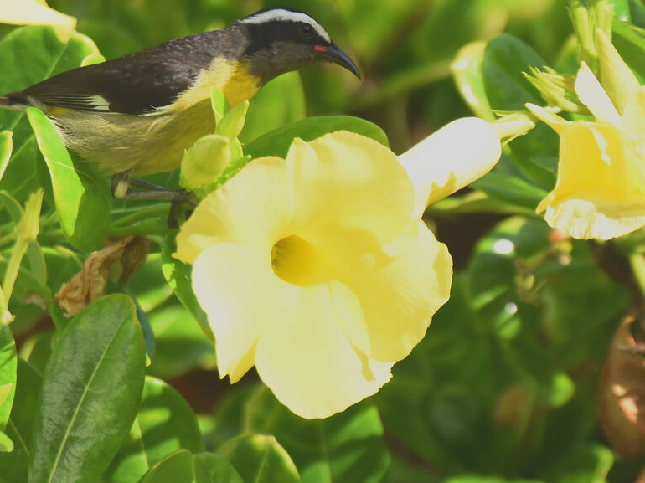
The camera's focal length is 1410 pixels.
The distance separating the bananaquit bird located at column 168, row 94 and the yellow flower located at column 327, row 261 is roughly 11.9cm.
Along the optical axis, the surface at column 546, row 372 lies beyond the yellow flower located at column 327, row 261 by 12.4cm.
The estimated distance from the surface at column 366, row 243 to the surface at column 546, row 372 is 15.8cm.
